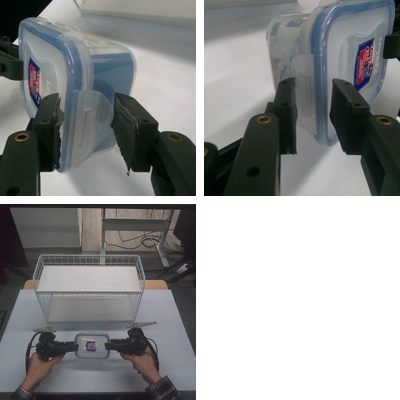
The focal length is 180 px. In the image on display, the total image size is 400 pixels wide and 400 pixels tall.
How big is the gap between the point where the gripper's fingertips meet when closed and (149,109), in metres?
0.104

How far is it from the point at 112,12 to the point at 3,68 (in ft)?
0.661

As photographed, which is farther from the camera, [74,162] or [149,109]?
[149,109]

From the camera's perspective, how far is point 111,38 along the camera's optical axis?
281mm

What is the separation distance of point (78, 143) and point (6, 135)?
22.7 centimetres

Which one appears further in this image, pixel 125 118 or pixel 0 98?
pixel 0 98

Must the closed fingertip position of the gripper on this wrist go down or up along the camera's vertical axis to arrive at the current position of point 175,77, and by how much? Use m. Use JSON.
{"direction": "up", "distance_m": 0.031}

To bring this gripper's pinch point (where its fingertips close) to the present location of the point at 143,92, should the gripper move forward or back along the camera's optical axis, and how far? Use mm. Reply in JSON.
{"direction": "forward", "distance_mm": 97}

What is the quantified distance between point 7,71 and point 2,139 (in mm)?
156

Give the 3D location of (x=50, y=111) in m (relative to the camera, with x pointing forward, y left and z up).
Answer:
(0.078, 0.022, -0.006)

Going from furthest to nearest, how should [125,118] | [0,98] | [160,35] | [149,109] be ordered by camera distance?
[0,98] → [160,35] → [149,109] → [125,118]

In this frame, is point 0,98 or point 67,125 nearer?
point 67,125

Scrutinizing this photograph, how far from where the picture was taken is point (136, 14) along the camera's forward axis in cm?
26.3

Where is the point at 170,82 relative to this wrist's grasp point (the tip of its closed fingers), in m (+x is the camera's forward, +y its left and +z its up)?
(0.090, -0.084, 0.026)

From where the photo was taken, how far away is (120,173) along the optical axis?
0.176 meters

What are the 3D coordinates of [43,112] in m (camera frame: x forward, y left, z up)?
(0.077, 0.024, -0.006)

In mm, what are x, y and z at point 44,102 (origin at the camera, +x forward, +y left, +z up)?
(87, 27, -2)

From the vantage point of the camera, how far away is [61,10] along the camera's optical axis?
410 mm

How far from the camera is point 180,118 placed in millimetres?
180

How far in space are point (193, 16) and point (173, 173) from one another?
209 millimetres

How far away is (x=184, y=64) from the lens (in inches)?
8.12

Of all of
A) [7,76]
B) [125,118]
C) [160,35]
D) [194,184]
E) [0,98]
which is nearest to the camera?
[194,184]

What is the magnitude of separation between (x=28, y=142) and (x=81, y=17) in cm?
34.3

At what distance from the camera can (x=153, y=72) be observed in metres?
0.218

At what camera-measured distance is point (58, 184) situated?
0.642 ft

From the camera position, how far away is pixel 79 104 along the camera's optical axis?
9.0 cm

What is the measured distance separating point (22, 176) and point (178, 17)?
0.242 m
